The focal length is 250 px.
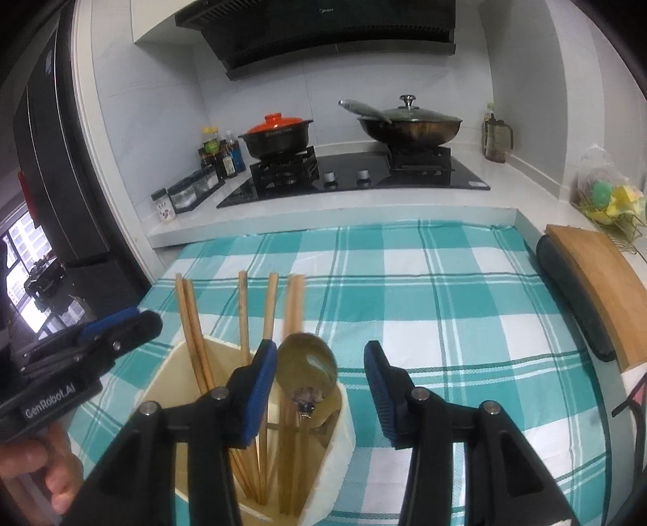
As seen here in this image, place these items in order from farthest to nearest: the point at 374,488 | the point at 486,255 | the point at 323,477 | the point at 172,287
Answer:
the point at 172,287 → the point at 486,255 → the point at 374,488 → the point at 323,477

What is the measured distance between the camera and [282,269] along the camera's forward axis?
0.463 metres

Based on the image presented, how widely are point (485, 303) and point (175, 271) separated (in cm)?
64.6

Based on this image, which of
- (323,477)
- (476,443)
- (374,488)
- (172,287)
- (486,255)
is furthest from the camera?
(172,287)

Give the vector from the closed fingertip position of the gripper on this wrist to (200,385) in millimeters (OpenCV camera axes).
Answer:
(-105, 56, 57)

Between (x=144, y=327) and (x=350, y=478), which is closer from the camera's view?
(x=144, y=327)

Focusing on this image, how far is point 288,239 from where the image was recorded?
1.750ft

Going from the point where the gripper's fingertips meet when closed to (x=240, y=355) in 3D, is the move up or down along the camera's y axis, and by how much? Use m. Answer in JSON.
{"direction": "down", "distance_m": 0.023}

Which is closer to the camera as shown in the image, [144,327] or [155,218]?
[144,327]

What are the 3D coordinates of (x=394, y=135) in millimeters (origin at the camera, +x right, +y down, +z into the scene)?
(197, -376, 547)

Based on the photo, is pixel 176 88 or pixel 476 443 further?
pixel 176 88

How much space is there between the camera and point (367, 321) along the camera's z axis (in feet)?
1.101

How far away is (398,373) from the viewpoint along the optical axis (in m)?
0.092

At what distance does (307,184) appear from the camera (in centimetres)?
63.8

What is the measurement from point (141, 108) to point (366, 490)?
41.63 inches

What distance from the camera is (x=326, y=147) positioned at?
3.016ft

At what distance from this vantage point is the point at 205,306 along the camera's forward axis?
41.9 centimetres

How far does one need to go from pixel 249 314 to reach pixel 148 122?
2.527 ft

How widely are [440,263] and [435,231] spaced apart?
0.101 meters

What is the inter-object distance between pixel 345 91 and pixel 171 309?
0.945 metres

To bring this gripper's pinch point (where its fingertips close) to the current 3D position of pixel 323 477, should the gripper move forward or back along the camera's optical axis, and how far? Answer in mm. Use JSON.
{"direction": "back", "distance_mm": 24}

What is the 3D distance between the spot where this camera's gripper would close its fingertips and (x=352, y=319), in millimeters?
219

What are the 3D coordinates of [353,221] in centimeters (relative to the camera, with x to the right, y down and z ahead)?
(7.2, -12.4, 51.6)

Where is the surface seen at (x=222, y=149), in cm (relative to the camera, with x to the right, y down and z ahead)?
(-40.1, -54.2, 87.5)

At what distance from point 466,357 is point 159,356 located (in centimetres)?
46.0

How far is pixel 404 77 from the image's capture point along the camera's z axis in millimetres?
670

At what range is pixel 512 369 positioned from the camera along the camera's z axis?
0.735 feet
